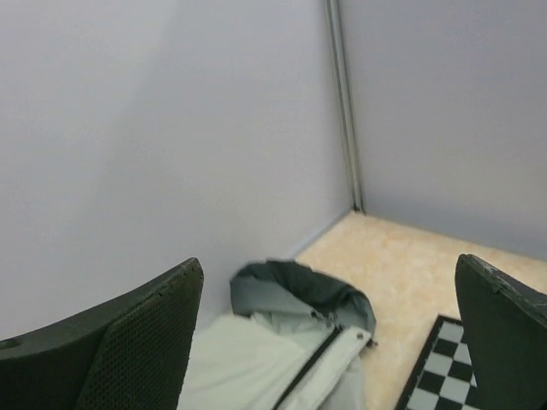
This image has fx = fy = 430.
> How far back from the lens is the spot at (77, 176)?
about 26.0 in
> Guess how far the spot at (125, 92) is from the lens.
about 26.8 in
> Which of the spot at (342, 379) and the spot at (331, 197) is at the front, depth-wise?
the spot at (342, 379)
